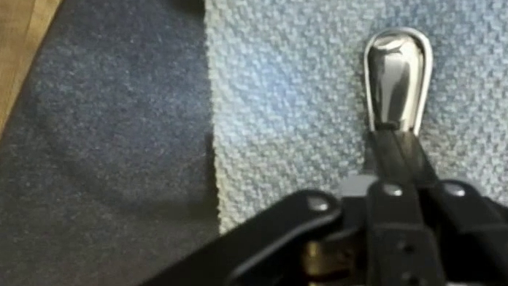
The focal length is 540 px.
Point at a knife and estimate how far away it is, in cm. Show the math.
Location: (398, 83)
Edges: (365, 79), (428, 83)
Apparent span = sqrt((428 - 365)**2 + (83 - 79)**2) = 63 px
Real span ~ 2.1 cm
Distance from the camera = focal length * real span / apparent span = 540 * 2.1 / 63 = 18.0 cm
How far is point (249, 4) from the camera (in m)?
0.172
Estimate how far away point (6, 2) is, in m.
0.976
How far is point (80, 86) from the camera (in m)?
0.187
